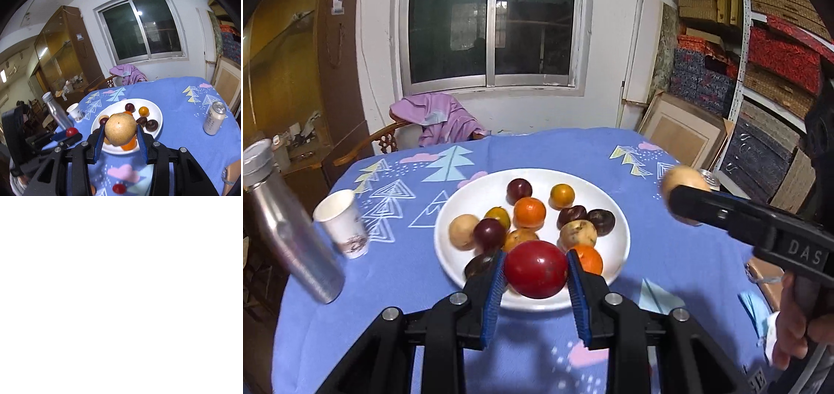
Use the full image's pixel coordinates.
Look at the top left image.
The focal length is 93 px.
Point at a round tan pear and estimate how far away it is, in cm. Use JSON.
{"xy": [120, 130], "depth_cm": 10.3}
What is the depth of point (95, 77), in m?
1.351
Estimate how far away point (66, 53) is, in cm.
109.5
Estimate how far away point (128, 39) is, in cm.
118.6
